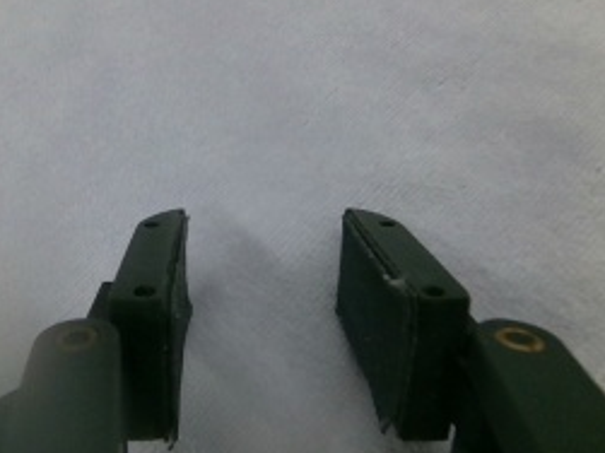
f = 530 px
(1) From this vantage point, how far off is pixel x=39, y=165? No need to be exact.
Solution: 0.16 meters
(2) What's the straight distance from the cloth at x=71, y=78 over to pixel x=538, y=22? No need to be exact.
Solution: 0.15 meters
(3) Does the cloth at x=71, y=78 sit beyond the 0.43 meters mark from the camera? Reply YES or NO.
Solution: NO
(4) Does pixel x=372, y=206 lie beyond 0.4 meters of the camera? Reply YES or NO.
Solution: NO
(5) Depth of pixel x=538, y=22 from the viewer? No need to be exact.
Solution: 0.17 meters
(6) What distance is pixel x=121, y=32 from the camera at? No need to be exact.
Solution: 0.18 meters
